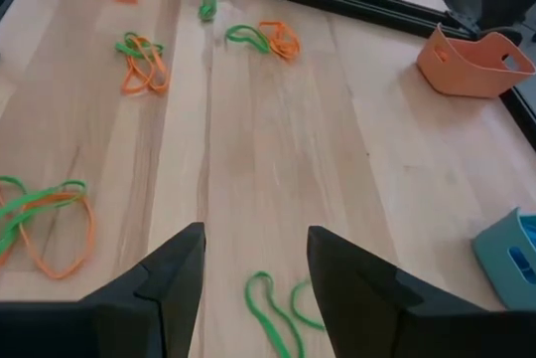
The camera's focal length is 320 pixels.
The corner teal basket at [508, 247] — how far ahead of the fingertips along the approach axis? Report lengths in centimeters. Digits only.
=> 16.1
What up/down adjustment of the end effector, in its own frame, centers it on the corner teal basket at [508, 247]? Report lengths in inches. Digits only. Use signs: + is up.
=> -4.2
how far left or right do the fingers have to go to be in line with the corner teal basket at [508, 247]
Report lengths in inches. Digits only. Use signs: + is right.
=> 9.8
